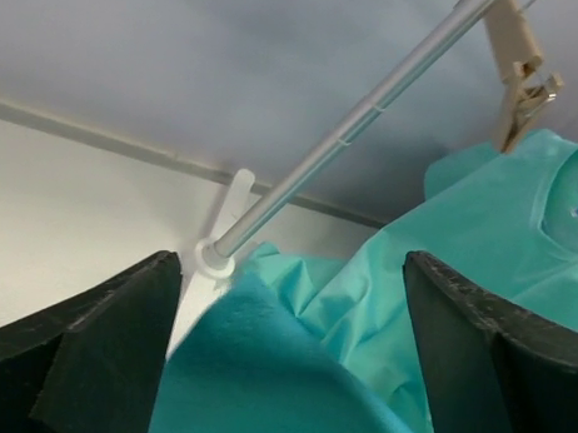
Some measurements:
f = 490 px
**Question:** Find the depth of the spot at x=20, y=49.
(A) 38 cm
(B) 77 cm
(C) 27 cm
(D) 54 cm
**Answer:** (D)

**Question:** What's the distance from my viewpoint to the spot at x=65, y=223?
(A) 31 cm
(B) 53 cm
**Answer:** (B)

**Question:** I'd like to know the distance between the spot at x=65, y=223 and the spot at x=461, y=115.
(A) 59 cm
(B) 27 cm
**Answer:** (A)

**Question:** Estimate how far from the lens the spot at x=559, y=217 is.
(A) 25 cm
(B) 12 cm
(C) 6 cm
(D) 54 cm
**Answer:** (D)

